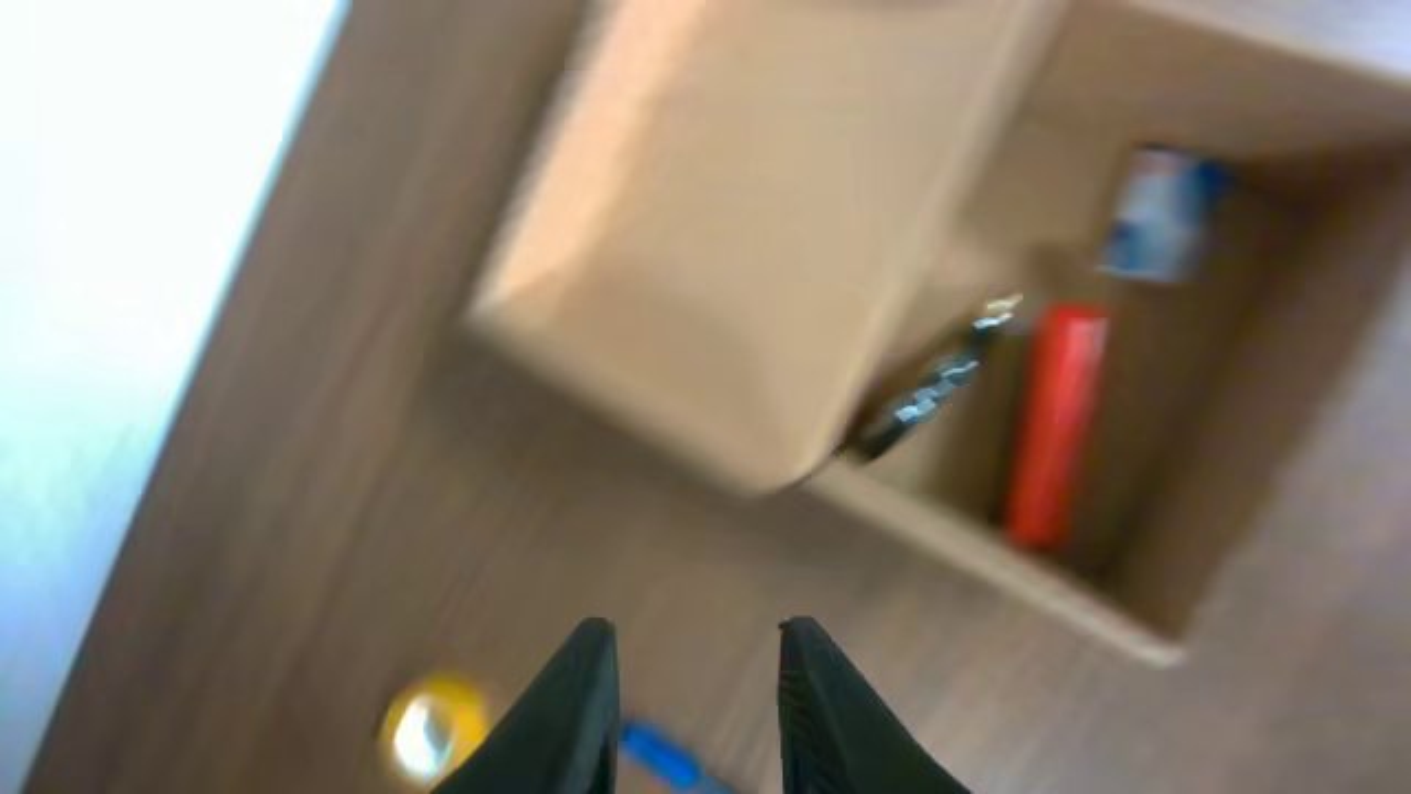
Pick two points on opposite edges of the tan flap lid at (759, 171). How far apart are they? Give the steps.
Physical size ≈ 15.0 cm
Edge pixels: (572, 73), (930, 261)
Apparent size = √((930 - 572)² + (261 - 73)²) = 404 px
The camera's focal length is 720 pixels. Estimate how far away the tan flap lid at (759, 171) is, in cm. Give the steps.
Distance from the camera = focal length · physical size / apparent size = 720 · 15.0 / 404 = 26.7 cm
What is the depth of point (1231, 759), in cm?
31.7
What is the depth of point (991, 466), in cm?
33.6
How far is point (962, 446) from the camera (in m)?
0.339
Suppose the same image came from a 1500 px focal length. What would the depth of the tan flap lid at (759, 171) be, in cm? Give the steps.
Distance from the camera = focal length · physical size / apparent size = 1500 · 15.0 / 404 = 55.7 cm
